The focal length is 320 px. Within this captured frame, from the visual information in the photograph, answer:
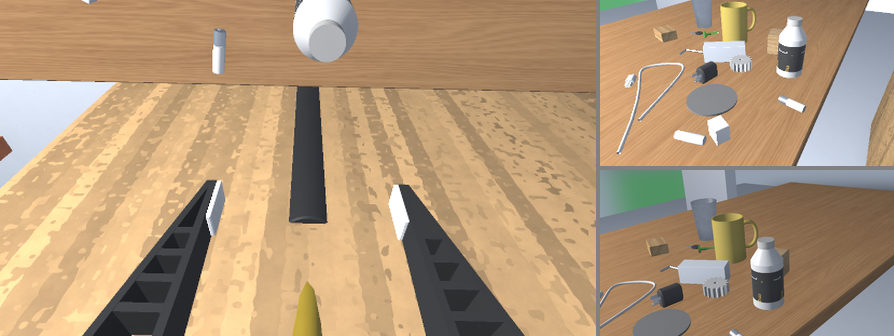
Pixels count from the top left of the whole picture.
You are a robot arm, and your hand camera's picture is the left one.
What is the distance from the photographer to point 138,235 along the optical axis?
52.7 centimetres

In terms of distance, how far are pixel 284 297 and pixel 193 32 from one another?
364mm

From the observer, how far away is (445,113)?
855mm

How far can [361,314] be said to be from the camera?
42.9cm

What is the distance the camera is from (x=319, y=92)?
0.946 meters

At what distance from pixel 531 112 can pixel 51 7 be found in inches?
41.28

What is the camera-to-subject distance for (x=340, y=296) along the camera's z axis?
0.448 m

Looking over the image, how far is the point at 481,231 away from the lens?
0.542m

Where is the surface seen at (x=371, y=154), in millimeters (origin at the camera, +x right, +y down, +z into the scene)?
(165, -29, 708)

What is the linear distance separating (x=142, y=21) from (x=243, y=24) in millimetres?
116

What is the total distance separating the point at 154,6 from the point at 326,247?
0.404 metres

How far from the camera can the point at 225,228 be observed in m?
0.542

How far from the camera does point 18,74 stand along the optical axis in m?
0.412

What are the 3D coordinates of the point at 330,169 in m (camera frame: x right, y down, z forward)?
(0.069, 0.003, 0.668)

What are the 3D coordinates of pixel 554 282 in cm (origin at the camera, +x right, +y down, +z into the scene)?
(38.3, 17.1, 46.8)

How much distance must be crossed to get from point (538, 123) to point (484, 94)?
17.9 cm

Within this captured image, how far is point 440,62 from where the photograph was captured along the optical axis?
1.271 ft
